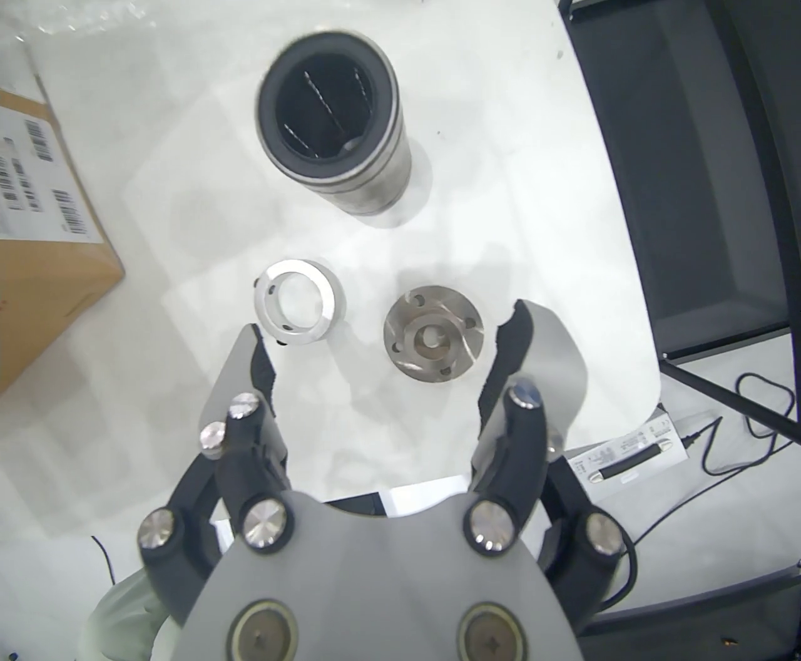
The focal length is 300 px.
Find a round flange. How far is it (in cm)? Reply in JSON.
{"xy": [432, 327], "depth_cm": 17.4}
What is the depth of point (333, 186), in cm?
10.5
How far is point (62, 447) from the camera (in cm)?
24.9
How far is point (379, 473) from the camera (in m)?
0.199
